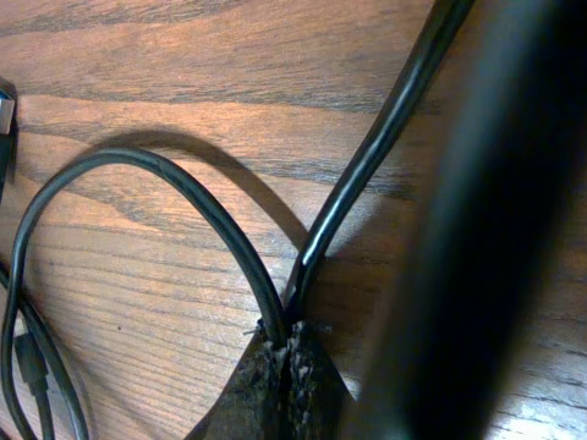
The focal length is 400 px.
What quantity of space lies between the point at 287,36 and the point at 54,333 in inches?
5.87

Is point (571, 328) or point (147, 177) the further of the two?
point (147, 177)

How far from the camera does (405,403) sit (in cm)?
8.5

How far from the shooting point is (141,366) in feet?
0.437

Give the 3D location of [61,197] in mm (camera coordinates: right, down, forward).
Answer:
(-76, -7, 127)

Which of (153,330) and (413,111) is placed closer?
(413,111)

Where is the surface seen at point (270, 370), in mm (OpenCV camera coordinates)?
(-4, 29, 76)

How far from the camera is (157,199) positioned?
0.348 feet

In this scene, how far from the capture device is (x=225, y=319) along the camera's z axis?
0.351 ft

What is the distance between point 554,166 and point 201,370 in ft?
0.338

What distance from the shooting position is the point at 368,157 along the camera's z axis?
74 mm

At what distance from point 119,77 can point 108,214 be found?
41 mm

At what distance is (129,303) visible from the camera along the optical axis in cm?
12.6

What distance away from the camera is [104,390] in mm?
150

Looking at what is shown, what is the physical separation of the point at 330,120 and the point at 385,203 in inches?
0.76

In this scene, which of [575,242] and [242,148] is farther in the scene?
[242,148]

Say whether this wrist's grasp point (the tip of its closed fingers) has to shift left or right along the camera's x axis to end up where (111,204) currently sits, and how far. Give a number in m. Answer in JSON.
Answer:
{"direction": "left", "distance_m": 0.050}

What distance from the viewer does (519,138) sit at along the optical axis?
0.063 meters

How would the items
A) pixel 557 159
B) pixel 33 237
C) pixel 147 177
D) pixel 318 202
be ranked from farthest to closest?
pixel 33 237 → pixel 147 177 → pixel 318 202 → pixel 557 159

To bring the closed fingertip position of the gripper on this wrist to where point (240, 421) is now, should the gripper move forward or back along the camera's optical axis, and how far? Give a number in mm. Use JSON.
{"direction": "back", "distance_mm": 34}

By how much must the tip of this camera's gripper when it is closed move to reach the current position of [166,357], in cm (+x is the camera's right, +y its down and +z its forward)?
(-3.7, 0.9, 3.0)

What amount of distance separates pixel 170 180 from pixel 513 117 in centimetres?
7.2

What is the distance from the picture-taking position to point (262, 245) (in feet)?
0.307

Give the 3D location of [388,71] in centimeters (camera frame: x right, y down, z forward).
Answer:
(1.6, -2.6, 6.9)

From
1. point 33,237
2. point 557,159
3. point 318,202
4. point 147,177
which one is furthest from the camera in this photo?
point 33,237

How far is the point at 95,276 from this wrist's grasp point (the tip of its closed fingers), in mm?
74
